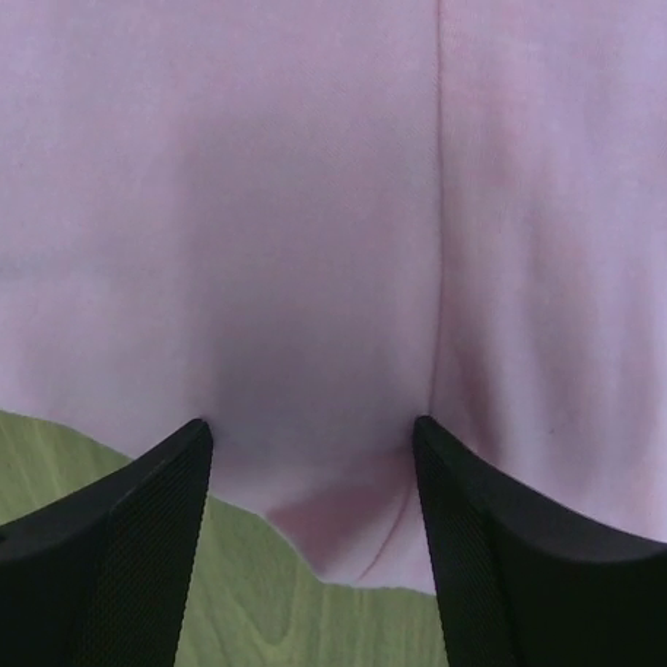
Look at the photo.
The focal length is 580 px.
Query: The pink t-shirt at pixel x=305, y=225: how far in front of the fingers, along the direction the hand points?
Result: 17 mm
